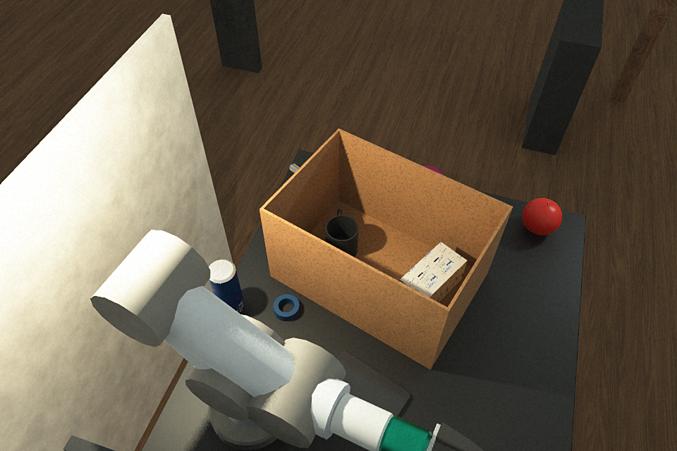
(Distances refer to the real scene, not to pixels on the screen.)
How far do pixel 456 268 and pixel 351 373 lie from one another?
0.29 metres

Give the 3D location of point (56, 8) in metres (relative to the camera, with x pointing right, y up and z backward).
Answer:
(-1.537, 1.180, -3.048)

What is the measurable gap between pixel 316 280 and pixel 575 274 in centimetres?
55.7

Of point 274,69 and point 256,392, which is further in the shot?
point 274,69

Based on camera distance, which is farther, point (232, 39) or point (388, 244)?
point (232, 39)

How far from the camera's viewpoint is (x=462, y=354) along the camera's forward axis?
1.07 meters

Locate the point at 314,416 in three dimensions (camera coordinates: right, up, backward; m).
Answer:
(-0.033, -0.270, -0.790)

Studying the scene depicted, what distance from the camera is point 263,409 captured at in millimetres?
777

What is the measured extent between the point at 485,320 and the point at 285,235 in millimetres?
438

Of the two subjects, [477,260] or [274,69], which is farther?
[274,69]

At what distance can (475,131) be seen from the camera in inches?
96.44

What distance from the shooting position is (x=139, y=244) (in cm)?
77.0

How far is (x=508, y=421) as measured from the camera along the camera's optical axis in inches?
39.16

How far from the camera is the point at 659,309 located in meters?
1.90

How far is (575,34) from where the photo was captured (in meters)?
1.99

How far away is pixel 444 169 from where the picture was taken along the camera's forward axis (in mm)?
2305

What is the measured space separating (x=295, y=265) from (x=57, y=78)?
216.6 centimetres

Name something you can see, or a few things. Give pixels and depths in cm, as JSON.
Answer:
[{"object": "can", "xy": [226, 284], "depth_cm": 102.7}, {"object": "box", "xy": [436, 273], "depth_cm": 110.0}]
